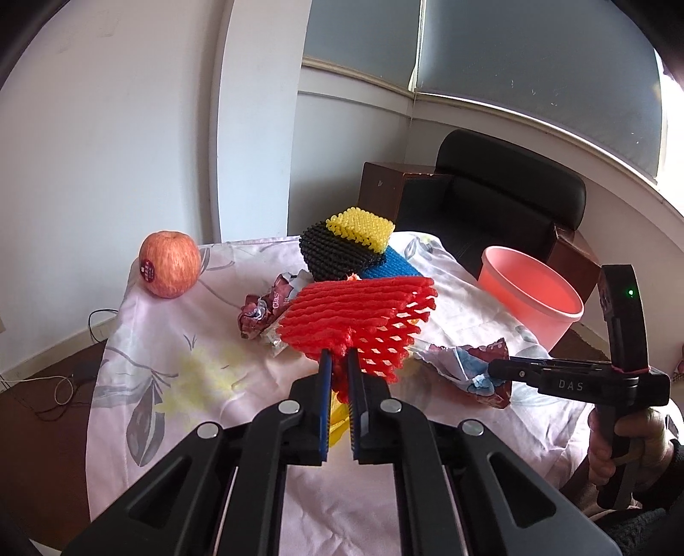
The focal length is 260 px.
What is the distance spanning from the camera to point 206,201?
2.650 feet

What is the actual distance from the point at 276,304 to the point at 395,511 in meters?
0.197

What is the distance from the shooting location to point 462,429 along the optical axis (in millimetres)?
63

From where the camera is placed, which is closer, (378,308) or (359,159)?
(378,308)

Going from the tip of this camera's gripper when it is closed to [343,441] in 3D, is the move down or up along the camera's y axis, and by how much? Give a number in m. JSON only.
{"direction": "down", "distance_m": 0.078}

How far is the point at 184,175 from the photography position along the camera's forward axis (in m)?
0.700

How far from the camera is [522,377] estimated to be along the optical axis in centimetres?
17.8

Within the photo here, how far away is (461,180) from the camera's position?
3.642 feet

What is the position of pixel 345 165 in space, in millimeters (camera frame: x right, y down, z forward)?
(33, -674, 1312)

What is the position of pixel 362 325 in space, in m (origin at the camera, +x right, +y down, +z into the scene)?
(0.012, 0.018, 0.132)

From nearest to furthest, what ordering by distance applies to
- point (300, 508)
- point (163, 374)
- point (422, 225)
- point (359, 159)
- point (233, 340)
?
1. point (300, 508)
2. point (163, 374)
3. point (233, 340)
4. point (422, 225)
5. point (359, 159)

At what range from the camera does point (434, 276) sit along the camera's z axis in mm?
387

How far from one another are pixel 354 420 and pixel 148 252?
0.926ft

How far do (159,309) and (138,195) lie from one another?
0.652 metres

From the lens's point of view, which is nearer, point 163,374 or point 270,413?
point 270,413

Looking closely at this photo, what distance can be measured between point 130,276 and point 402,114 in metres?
1.637

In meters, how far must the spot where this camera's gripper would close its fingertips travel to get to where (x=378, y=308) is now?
0.034

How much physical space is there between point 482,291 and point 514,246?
860 millimetres

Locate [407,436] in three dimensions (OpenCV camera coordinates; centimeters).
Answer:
(1.8, 4.0, 6.1)

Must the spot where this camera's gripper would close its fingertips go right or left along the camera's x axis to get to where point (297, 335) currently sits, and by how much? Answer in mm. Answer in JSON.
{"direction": "left", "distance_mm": 24}

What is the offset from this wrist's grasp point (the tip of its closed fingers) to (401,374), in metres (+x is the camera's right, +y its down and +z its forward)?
(0.059, 0.044, 0.105)

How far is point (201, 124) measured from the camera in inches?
25.11

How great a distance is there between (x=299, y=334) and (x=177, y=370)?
14.0 centimetres

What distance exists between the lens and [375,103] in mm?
1156

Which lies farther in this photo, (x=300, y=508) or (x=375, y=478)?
(x=375, y=478)

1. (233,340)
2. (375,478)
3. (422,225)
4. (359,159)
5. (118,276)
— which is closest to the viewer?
(375,478)

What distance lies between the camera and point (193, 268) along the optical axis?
27.6 centimetres
